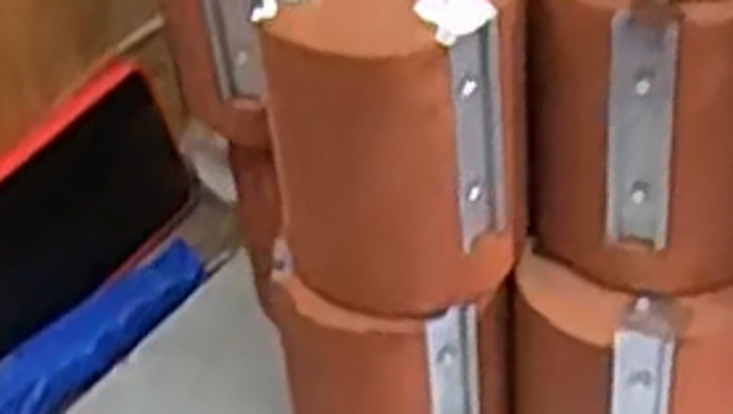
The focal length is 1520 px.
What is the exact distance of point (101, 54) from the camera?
642 millimetres

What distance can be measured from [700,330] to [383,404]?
108 millimetres

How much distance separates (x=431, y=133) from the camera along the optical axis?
430 millimetres

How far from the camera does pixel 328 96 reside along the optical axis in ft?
1.41

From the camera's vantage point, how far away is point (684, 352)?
47.3cm

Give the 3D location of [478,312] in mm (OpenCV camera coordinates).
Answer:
(37, 34, 496)

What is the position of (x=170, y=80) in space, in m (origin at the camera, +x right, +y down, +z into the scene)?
(-0.086, -0.055, 0.672)

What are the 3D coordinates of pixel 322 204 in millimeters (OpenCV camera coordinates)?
(-13, -1, 471)

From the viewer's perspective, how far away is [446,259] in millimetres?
467

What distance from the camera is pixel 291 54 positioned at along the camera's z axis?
0.42 metres

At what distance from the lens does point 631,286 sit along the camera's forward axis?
0.47m

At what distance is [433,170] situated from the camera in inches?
17.30

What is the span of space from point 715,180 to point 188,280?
10.55 inches

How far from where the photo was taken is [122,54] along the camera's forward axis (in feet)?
2.13
